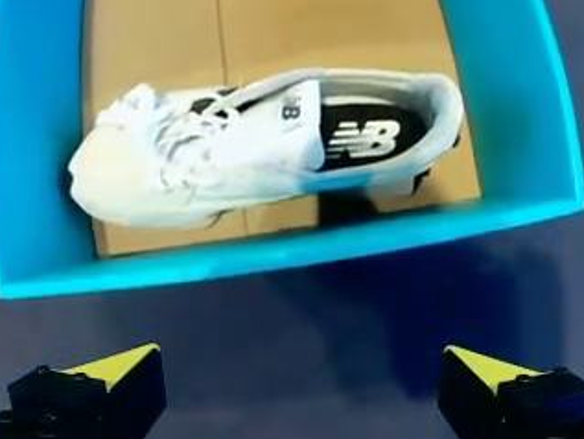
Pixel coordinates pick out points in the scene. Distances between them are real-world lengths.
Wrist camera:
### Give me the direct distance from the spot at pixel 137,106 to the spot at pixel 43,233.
12.0 centimeters.

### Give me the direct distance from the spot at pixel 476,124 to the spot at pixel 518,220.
15.1 centimeters.

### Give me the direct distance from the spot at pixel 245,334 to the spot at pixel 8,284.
20.4 centimeters.

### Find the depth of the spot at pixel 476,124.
30.7 centimeters.

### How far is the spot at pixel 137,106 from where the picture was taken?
24.6 centimeters.

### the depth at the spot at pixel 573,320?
32.6 centimeters.

